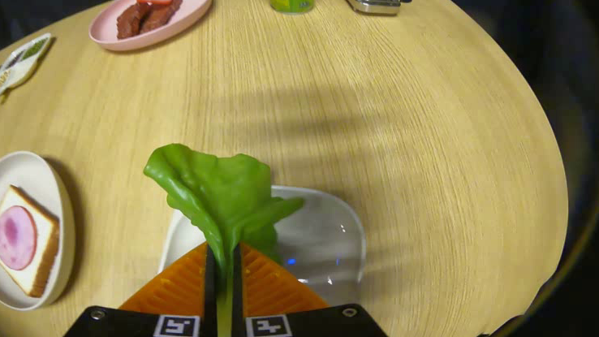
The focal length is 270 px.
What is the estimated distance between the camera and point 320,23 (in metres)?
0.283

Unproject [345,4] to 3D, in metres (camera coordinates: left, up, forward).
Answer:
(-0.083, 0.253, 0.303)

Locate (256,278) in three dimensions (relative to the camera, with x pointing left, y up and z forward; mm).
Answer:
(16, -58, 111)

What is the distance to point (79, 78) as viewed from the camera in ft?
0.810

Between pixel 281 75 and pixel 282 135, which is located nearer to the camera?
pixel 282 135

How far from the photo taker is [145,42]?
9.72 inches

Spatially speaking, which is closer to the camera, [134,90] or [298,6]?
[134,90]

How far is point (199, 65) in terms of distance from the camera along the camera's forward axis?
0.824ft

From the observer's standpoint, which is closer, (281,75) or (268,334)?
(268,334)

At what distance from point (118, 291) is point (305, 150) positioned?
205mm

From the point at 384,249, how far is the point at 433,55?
9.98 inches

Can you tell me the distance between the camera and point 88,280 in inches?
6.17

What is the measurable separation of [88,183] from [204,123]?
132 mm

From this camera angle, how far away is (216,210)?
147mm

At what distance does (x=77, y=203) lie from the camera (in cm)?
18.2

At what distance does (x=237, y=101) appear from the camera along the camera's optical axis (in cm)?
23.1

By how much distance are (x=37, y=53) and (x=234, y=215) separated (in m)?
0.507
